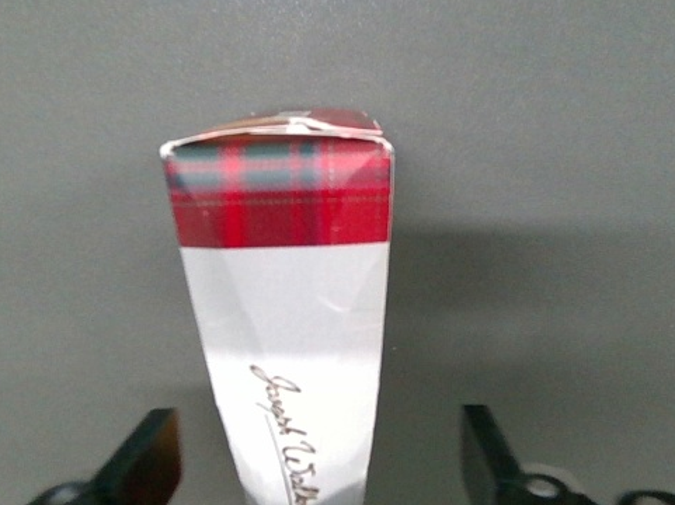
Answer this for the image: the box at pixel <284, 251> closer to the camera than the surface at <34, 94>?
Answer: yep
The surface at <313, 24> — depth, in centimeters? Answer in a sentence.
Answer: The camera is separated from the surface at <313, 24> by 18.4 centimeters.
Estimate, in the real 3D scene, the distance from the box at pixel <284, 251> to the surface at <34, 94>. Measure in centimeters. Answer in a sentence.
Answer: The Euclidean distance from the box at pixel <284, 251> to the surface at <34, 94> measures 15.0 centimeters.
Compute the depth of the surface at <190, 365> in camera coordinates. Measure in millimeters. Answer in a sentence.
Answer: In camera coordinates, the surface at <190, 365> has a depth of 220 millimeters.
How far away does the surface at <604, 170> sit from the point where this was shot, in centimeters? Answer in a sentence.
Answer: In this image, the depth of the surface at <604, 170> is roughly 19.2 centimeters.
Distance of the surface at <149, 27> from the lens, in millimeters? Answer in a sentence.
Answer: In camera coordinates, the surface at <149, 27> has a depth of 186 millimeters.
